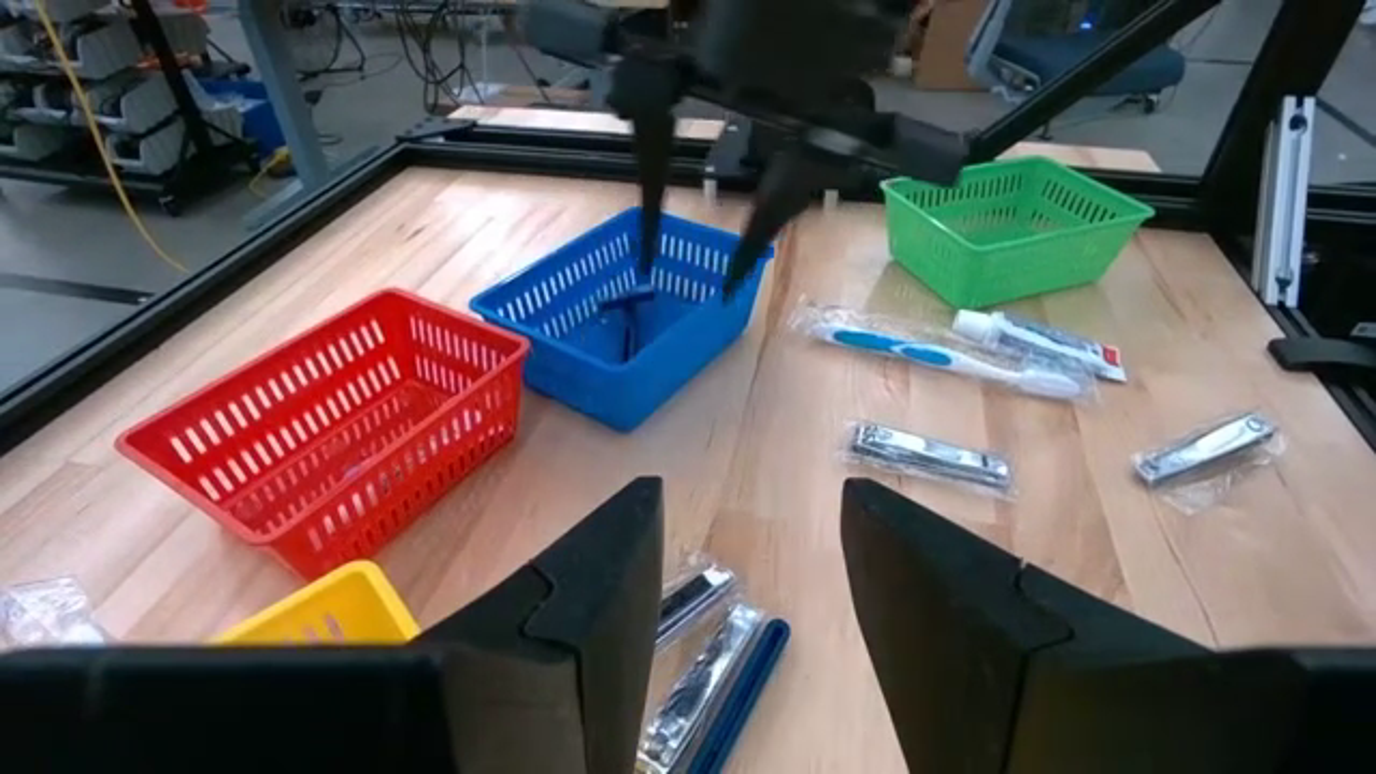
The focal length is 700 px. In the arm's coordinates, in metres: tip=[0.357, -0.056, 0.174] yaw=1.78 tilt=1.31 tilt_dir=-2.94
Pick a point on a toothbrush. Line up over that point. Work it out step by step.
Toothbrush: at (1043, 383)
Spot straight below the gripper: below the picture
Gap right in the picture ≈ 0.194 m
Gap up in the picture ≈ 0.250 m
Picture right, in the arm's axes = (cos(yaw), sin(yaw)) = (cos(1.78), sin(1.78)) = (-0.208, 0.978)
Picture up, in the arm's axes = (-sin(yaw), cos(yaw)) = (-0.978, -0.208)
Move = gap right × picture right + gap up × picture up = 0.194 × (-0.208, 0.978) + 0.250 × (-0.978, -0.208) = (-0.285, 0.138) m
Goal = tip + move = (0.357, -0.056) + (-0.285, 0.138) = (0.072, 0.082) m
Distance to move = √((-0.285)² + 0.138²) = 0.317 m
Lined up already (within 0.02 m)? 0.317 ≥ 0.02, so no
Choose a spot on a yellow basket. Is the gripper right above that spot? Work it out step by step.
Yellow basket: at (347, 609)
Spot straight below the gripper: below the picture
Gap right in the picture ≈ -0.129 m
Gap up in the picture ≈ 0.077 m
Picture right, in the arm's axes = (cos(yaw), sin(yaw)) = (cos(1.78), sin(1.78)) = (-0.208, 0.978)
Picture up, in the arm's axes = (-sin(yaw), cos(yaw)) = (-0.978, -0.208)
Move = gap right × picture right + gap up × picture up = -0.129 × (-0.208, 0.978) + 0.077 × (-0.978, -0.208) = (-0.048, -0.142) m
Goal = tip + move = (0.357, -0.056) + (-0.048, -0.142) = (0.309, -0.198) m
Distance to move = √((-0.048)² + (-0.142)²) = 0.150 m
Lined up (within 0.02 m)? 0.150 ≥ 0.02, so no
